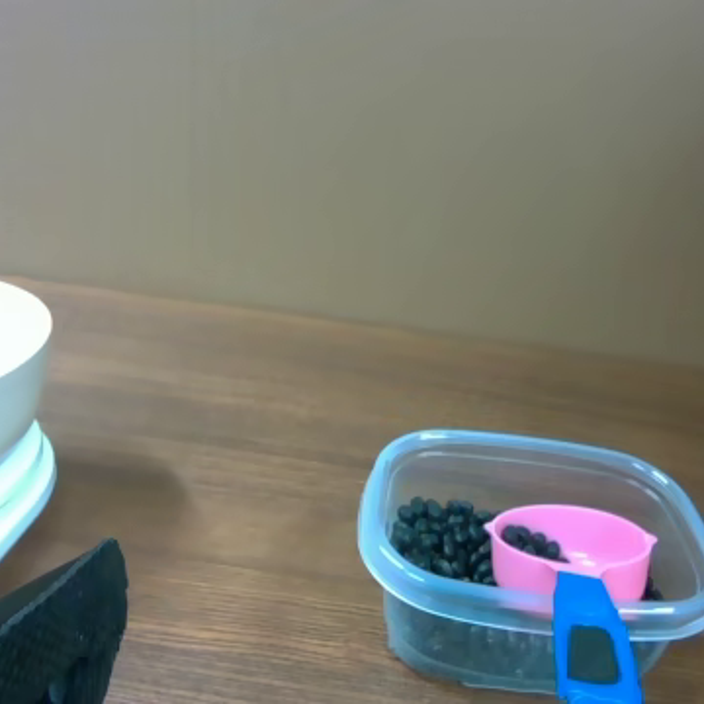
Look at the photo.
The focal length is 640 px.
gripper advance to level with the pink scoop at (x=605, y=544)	173 mm
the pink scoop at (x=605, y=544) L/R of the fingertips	Right
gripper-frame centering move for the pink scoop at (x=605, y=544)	83 mm to the right, then 145 mm down
